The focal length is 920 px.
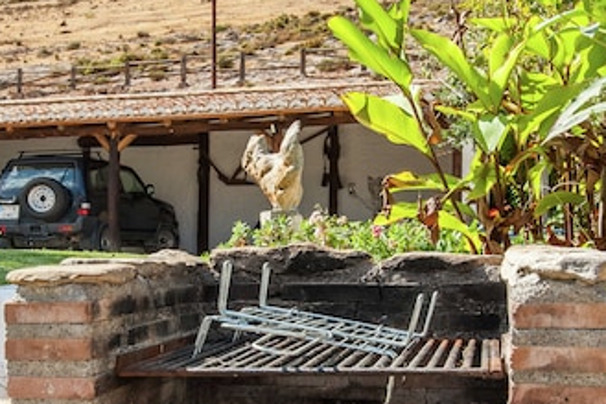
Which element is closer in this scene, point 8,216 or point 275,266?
point 275,266

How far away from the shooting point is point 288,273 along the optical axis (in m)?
2.74

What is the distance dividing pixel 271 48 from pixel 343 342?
16.4 m

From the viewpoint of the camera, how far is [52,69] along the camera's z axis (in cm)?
1912

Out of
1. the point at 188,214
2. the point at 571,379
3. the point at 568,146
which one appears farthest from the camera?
the point at 188,214

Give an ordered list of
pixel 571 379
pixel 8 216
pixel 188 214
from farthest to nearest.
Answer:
pixel 188 214
pixel 8 216
pixel 571 379

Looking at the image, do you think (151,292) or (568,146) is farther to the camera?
(568,146)

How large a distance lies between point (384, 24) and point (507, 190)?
2.82ft

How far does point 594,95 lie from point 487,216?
0.79 m

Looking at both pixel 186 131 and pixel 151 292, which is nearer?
pixel 151 292

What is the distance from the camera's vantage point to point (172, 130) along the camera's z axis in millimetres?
12891

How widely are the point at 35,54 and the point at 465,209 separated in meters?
20.4

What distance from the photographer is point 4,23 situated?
27.1 meters

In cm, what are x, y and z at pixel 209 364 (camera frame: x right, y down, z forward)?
(-22, 38, 212)

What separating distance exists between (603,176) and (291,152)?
4.04 meters

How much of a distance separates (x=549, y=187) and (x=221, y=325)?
4.31ft

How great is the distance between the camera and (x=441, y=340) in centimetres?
251

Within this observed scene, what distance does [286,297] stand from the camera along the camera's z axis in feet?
8.92

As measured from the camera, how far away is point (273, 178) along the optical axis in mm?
6608

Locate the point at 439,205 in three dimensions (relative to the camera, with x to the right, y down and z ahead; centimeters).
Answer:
(46, 1, 315)

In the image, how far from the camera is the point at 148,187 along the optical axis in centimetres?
1460

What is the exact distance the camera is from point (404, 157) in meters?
13.8

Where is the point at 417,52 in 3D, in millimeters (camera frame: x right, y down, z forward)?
(1805, -2346, 14799)
